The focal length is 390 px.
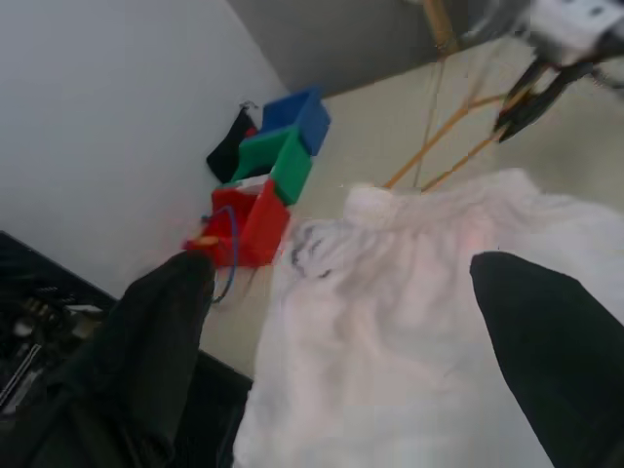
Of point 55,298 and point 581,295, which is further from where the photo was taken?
point 55,298

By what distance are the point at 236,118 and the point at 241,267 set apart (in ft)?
1.17

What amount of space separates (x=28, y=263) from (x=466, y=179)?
0.45 m

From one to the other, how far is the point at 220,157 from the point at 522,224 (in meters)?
0.57

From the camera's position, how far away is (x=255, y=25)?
0.85 metres

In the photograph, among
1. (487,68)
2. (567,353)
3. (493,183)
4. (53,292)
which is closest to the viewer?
(567,353)

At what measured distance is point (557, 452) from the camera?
69 millimetres

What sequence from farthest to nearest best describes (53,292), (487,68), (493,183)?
(487,68) > (493,183) > (53,292)

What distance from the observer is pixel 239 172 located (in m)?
0.76

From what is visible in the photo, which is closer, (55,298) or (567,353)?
(567,353)

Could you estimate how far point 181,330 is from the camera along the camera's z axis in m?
0.08

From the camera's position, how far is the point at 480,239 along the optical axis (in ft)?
1.15

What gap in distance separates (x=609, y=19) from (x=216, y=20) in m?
0.73

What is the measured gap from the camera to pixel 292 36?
847mm

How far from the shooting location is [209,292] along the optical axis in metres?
0.10

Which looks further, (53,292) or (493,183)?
(493,183)

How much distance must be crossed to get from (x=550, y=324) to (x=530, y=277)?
0.01 meters

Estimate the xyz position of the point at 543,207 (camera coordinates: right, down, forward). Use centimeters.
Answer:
(20.5, -2.7, 33.7)

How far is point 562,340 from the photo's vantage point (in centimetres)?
7.0

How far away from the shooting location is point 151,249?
0.64 meters

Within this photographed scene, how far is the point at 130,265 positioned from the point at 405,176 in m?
0.45

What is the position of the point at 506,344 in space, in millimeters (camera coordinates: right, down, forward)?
(42, 23, 83)

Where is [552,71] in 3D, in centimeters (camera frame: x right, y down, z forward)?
(21.6, -14.9, 34.0)
